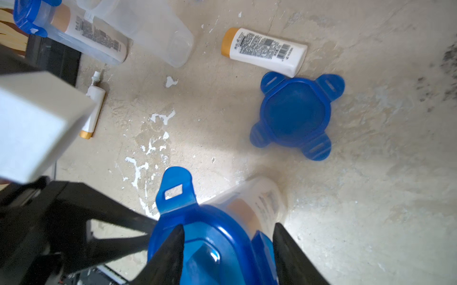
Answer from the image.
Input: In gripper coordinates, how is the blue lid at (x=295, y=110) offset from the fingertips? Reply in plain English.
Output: Expressed in the hand's own frame, the displacement to the blue lid at (x=295, y=110) is 8.8cm right, 2.8cm up and 14.4cm forward.
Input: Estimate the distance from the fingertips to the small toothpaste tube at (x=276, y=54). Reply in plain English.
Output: Straight-line range from the fingertips to the small toothpaste tube at (x=276, y=54): 20.0cm.
